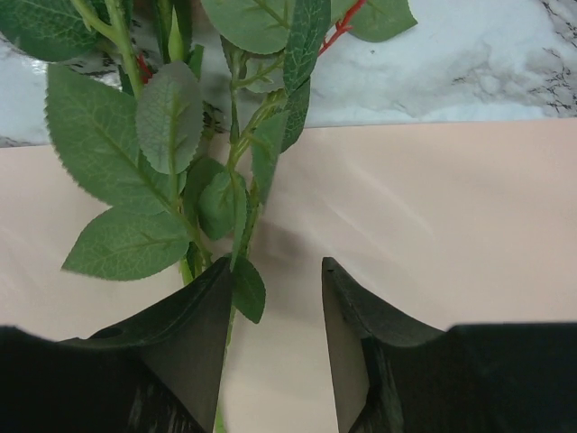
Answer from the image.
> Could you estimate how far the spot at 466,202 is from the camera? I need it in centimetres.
18.5 centimetres
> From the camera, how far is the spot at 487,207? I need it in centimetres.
18.7 centimetres
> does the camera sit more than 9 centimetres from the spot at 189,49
yep
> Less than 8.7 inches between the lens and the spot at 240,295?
yep
